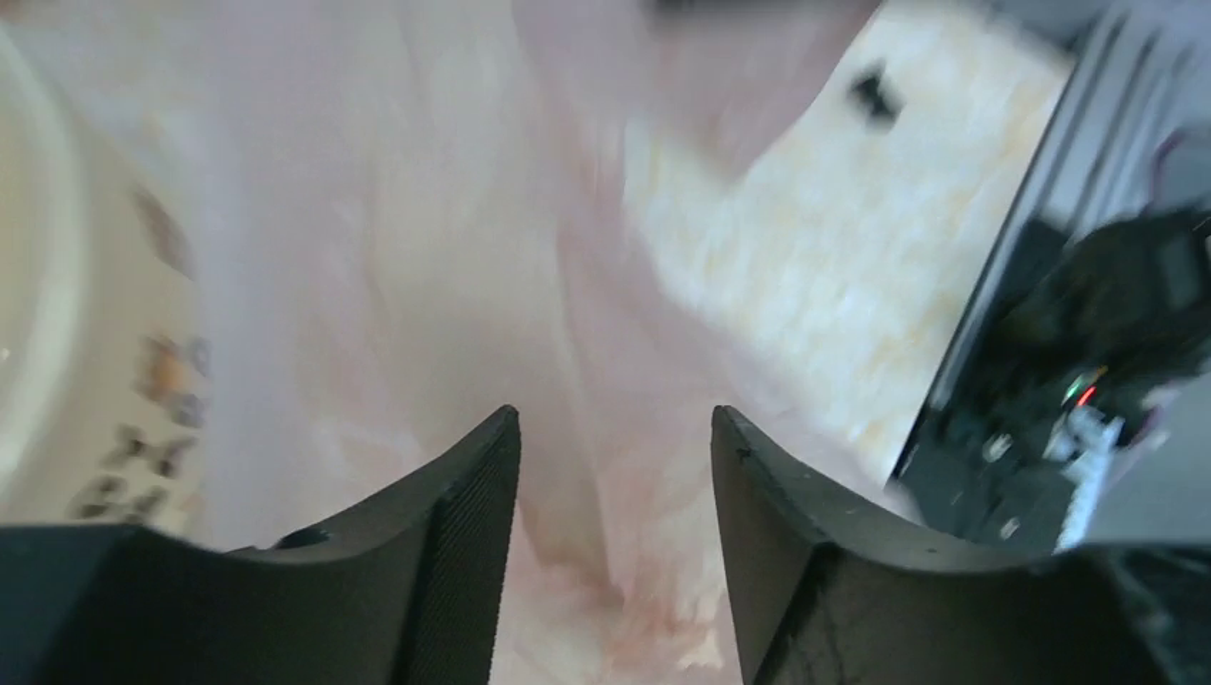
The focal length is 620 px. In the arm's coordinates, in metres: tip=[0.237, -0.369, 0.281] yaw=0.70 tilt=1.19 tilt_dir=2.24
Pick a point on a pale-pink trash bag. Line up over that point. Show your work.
Pale-pink trash bag: at (380, 136)
Where the gripper would land: (576, 496)
Offset right in the picture ~ -0.144 m
Offset up in the picture ~ 0.239 m
Picture right, in the arm's axes = (cos(yaw), sin(yaw)) = (cos(0.70), sin(0.70)) = (0.765, 0.644)
Picture up, in the arm's axes = (-sin(yaw), cos(yaw)) = (-0.644, 0.765)
Move = offset right * picture right + offset up * picture up = -0.144 * (0.765, 0.644) + 0.239 * (-0.644, 0.765) = (-0.264, 0.090) m
Target = tip + move = (0.237, -0.369) + (-0.264, 0.090) = (-0.027, -0.279) m
Distance to move = sqrt((-0.264)**2 + 0.090**2) = 0.279 m
Lined up already (within 0.02 m)? 0.279 >= 0.02, so no
